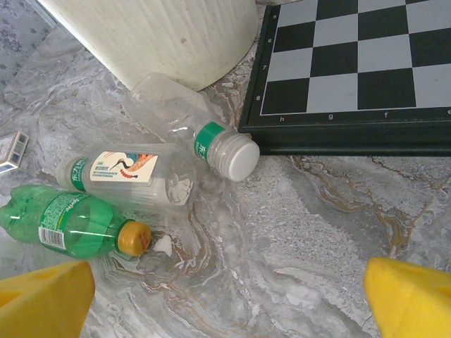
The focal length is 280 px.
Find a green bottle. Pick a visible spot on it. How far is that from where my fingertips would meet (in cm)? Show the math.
Where the fingertips would meet: at (229, 273), depth ~ 9.3 cm
Green bottle: at (75, 224), depth ~ 24.5 cm
Forward = object depth - fingertip depth = 24.5 - 9.3 = 15.2 cm
Right of the fingertips ~ -13.6 cm
Down from the fingertips ~ 1.4 cm
Distance = sqrt(forward**2 + right**2 + down**2) = sqrt(15.2**2 + (-13.6)**2 + 1.4**2) = 20.4 cm
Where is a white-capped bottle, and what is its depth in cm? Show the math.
Position in the image: (174, 112)
Edge pixels: (182, 146), (207, 103)
Apparent size = sqrt((207 - 182)**2 + (146 - 103)**2) = 50 px
Real size ~ 4.9 cm
Depth = focal length * real size / apparent size = 280 * 4.9 / 50 = 27.4 cm
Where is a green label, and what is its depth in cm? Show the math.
Position in the image: (212, 129)
Edge pixels: (197, 155), (216, 123)
Apparent size = sqrt((216 - 197)**2 + (155 - 123)**2) = 37 px
Real size ~ 3.4 cm
Depth = focal length * real size / apparent size = 280 * 3.4 / 37 = 25.7 cm
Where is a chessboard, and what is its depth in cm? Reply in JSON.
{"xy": [351, 70], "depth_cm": 23.6}
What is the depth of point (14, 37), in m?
0.612
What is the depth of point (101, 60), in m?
0.341
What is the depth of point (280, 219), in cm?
23.8
